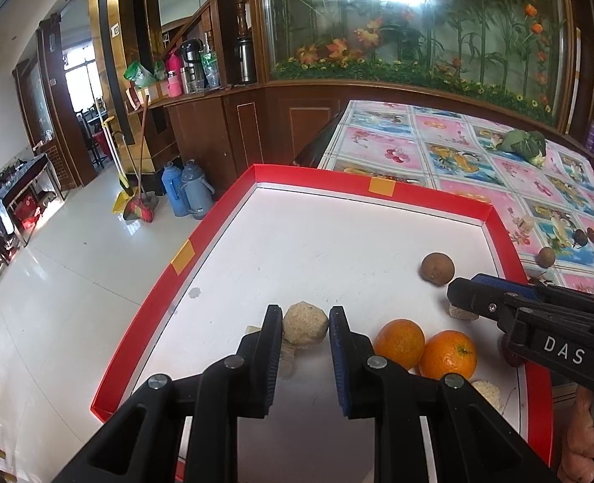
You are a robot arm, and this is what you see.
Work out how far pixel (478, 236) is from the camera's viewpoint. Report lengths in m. 0.21
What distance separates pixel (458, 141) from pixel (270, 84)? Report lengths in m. 1.13
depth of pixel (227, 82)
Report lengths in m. 1.26
